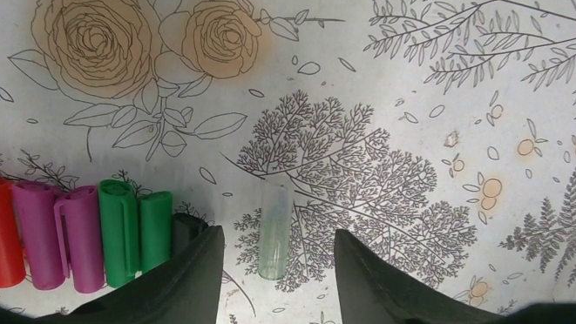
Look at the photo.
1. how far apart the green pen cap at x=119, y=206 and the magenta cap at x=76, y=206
14 millimeters
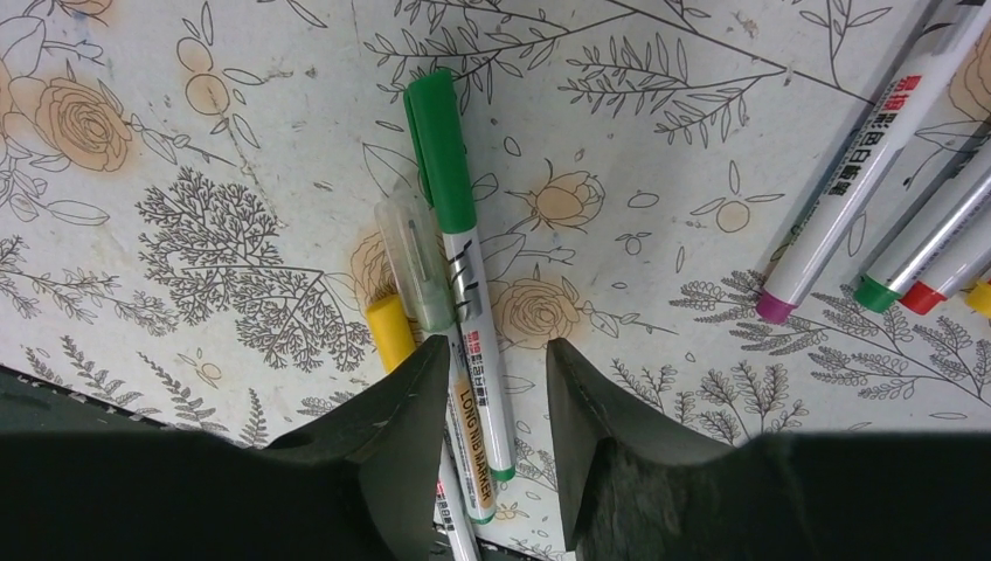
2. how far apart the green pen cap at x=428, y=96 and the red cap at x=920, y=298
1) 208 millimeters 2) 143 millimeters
2)
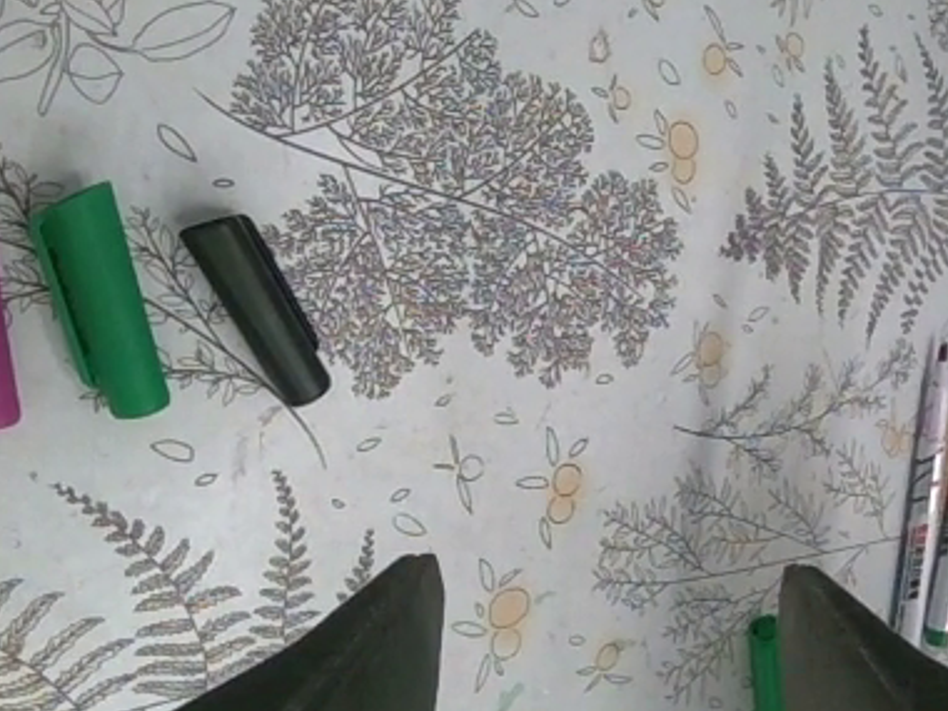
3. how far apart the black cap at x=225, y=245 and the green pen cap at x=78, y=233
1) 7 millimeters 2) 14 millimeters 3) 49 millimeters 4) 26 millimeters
4)
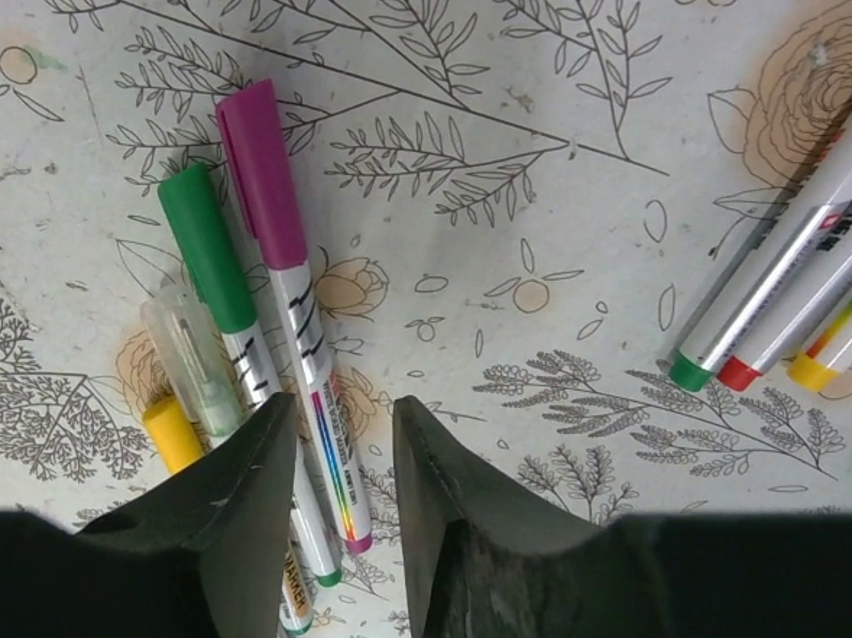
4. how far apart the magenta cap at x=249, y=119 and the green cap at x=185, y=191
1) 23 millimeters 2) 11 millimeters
1)
